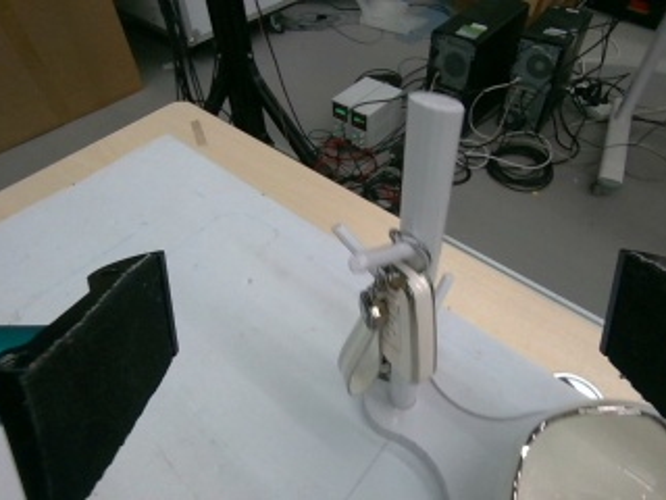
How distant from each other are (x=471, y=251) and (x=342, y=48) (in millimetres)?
1343

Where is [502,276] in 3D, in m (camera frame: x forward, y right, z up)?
(0.447, 0.169, -0.026)

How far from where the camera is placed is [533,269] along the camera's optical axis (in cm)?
122.7

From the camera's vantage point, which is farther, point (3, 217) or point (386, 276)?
point (3, 217)

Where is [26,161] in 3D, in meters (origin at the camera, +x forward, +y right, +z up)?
(1.666, -1.131, 0.326)

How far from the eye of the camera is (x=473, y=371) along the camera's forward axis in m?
0.360

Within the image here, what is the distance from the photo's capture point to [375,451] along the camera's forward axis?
32.5cm

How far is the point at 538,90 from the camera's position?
148.7 cm

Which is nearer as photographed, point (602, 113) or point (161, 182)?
point (161, 182)

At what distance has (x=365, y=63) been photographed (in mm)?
2047

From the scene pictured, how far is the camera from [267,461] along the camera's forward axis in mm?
324

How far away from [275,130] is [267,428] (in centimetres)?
147.2

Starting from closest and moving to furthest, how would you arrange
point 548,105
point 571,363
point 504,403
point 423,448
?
point 423,448 < point 504,403 < point 571,363 < point 548,105

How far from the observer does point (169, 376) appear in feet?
1.214

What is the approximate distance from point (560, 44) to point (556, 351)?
4.317ft

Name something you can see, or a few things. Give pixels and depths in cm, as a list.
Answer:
- small side peg [371, 253]: 18.7 cm
- white stand [429, 165]: 18.2 cm

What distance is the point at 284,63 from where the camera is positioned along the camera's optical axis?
2.072 metres

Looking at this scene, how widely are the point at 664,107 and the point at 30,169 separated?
7.862 ft
